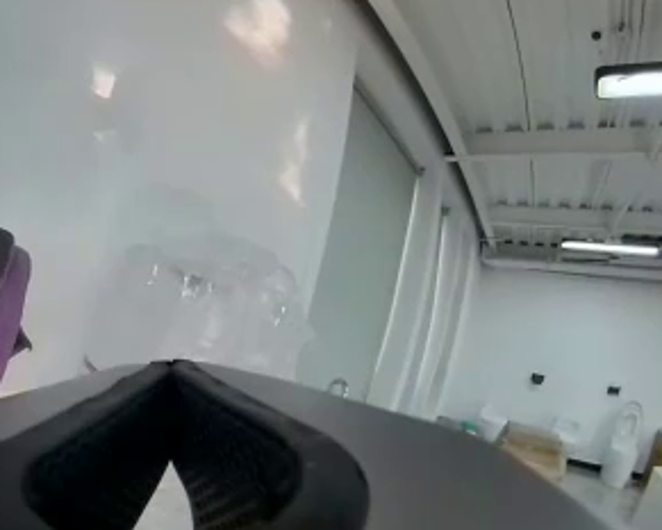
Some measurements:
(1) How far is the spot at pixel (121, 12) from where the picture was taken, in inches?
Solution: I'd estimate 21.2 in.
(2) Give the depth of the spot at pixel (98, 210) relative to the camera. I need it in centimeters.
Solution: Depth: 59.4 cm.
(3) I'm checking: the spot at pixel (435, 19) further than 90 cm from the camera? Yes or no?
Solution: Yes
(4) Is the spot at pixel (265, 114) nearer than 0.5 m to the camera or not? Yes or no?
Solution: No
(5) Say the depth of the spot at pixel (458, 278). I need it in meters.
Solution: Close to 3.996 m.
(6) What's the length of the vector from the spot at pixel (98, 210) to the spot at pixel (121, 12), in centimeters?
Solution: Best guess: 48.1 cm.
